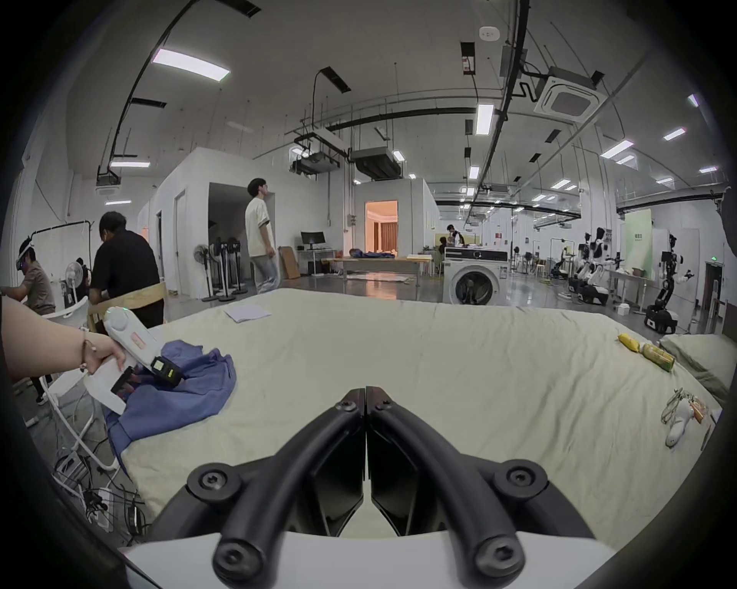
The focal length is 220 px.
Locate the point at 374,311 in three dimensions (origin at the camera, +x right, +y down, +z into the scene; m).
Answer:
(0.022, 0.069, 0.913)

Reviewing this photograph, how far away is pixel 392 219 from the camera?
7226 mm

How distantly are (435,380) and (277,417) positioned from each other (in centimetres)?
31.7

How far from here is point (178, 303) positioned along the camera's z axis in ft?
10.66

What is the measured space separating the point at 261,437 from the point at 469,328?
2.207 ft

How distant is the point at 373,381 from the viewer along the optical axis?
0.43m

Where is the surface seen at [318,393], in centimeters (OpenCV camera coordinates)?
(-9.8, 18.9, 38.6)

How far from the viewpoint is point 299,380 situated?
42.3cm

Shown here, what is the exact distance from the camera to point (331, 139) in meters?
4.17

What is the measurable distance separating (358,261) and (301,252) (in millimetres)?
4575

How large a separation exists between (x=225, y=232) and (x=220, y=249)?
10.986ft

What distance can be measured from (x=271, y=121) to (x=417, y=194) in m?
5.51

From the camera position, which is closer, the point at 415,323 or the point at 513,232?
the point at 415,323

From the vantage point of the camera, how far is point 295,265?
5.74 meters

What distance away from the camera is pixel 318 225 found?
6.67 metres

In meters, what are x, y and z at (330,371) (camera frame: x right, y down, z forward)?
(-0.086, 0.171, 0.465)

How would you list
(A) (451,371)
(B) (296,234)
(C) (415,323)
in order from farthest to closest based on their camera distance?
(B) (296,234) → (C) (415,323) → (A) (451,371)

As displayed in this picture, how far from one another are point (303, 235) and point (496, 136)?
18.640ft

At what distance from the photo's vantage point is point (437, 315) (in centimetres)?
83.9

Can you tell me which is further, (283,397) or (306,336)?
(306,336)

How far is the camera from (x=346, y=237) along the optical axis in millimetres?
6857

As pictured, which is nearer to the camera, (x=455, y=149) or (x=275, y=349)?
(x=275, y=349)

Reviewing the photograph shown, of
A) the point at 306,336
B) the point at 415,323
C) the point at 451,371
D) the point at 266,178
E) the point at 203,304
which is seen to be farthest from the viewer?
the point at 266,178
